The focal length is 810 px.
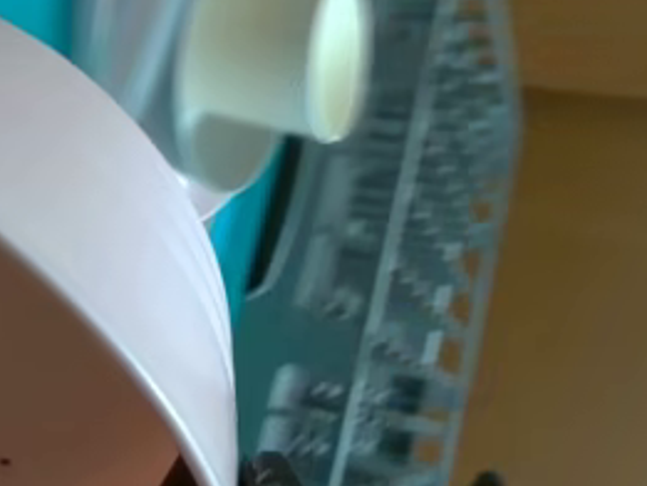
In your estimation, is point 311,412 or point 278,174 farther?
point 278,174

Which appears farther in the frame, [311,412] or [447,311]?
[447,311]

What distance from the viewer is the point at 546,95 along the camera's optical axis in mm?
1174

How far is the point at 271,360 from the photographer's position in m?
0.500

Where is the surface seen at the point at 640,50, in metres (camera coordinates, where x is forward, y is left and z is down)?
(0.981, -0.371, -0.228)

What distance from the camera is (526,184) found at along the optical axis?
3.819 feet

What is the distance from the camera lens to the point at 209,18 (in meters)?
0.359

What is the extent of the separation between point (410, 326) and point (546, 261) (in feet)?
1.269

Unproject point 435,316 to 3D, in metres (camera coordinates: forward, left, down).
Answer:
(0.877, -0.115, 0.076)

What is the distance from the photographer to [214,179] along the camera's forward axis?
1.342ft

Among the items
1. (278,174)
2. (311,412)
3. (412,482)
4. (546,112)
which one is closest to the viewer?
(311,412)

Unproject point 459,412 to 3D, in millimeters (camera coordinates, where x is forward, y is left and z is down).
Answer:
(955, -152, 193)

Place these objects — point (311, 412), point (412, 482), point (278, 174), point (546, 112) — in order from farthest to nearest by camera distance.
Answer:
1. point (546, 112)
2. point (412, 482)
3. point (278, 174)
4. point (311, 412)

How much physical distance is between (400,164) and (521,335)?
0.694 metres

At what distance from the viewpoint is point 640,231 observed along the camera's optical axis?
1.128 meters

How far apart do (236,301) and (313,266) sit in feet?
0.174

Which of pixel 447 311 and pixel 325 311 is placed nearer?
pixel 325 311

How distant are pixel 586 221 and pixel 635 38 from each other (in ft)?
0.920

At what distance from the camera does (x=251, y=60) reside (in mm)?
349

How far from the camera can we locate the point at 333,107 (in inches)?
14.57

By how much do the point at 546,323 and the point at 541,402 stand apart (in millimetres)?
106

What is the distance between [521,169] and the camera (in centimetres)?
116.8

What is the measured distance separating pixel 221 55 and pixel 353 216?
0.590ft
